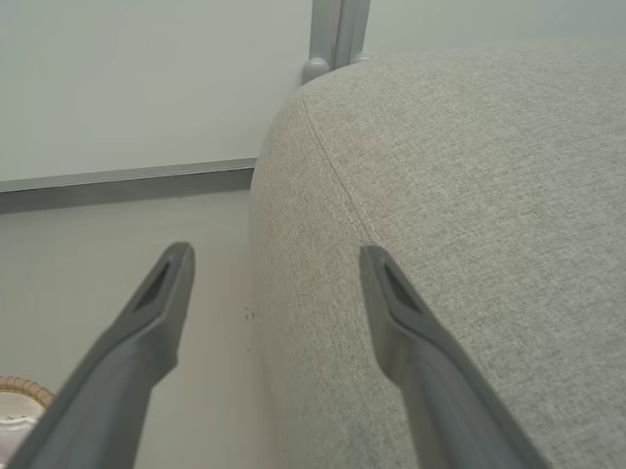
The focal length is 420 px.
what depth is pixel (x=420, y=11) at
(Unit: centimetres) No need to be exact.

58

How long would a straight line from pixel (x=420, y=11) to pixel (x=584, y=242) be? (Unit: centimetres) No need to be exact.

50

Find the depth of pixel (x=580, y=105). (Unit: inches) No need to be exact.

10

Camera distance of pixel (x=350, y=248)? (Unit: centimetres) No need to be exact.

21

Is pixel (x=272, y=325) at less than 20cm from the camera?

no

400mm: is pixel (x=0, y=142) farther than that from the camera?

yes

